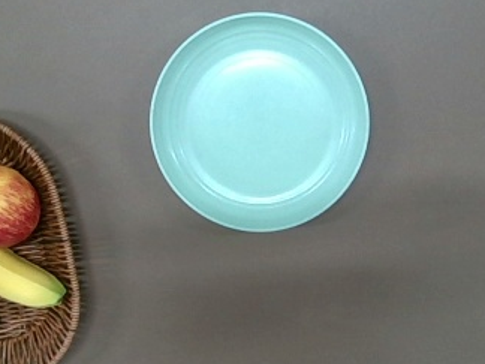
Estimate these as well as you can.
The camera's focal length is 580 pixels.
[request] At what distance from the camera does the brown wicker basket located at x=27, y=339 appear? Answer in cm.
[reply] 58.7 centimetres
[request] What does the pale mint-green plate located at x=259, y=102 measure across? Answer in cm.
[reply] 19.7 centimetres
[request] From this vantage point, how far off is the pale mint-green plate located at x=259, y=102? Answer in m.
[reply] 0.539 metres
